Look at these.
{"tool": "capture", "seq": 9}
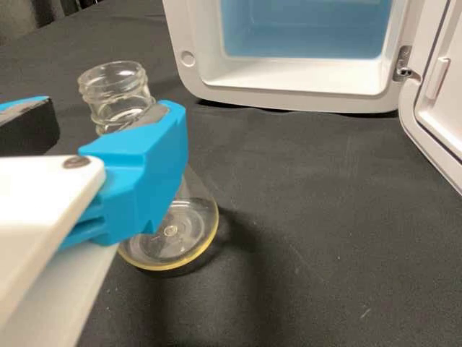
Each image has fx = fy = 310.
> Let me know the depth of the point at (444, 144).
Roughly 261 mm
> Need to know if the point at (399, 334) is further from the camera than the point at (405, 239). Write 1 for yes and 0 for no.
0
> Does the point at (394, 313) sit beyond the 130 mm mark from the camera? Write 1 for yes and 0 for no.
1
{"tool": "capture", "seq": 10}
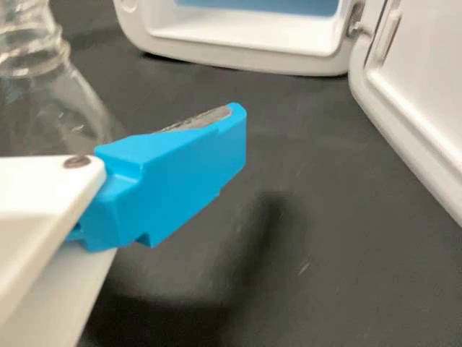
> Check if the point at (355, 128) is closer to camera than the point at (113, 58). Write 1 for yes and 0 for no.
1
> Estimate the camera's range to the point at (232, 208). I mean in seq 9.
Roughly 272 mm
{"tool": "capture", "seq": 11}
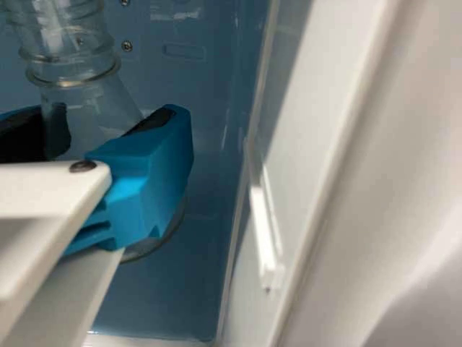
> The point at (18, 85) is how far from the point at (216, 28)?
Roughly 158 mm
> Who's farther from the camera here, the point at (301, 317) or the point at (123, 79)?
The point at (123, 79)
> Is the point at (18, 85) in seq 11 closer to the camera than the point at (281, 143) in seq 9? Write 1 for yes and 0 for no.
1
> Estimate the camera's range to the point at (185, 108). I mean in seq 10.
Roughly 306 mm
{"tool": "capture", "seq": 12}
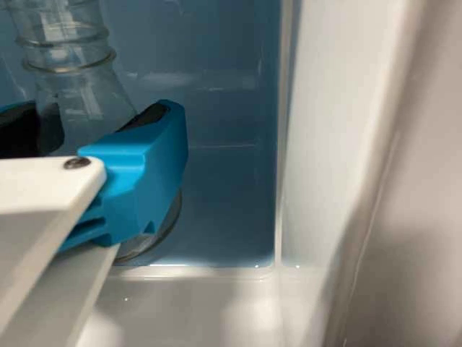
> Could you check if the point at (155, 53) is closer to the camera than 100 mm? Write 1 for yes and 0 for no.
0
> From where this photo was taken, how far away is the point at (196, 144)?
Roughly 273 mm
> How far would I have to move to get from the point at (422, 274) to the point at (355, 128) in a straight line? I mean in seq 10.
Roughly 137 mm
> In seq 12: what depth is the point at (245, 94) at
Roughly 246 mm
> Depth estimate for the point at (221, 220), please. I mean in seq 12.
Roughly 202 mm
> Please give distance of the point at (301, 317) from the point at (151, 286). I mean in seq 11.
Roughly 196 mm
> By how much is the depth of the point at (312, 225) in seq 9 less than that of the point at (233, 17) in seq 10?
131 mm
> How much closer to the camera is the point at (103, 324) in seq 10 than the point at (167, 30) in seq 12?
51 mm
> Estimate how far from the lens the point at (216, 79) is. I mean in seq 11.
Roughly 246 mm
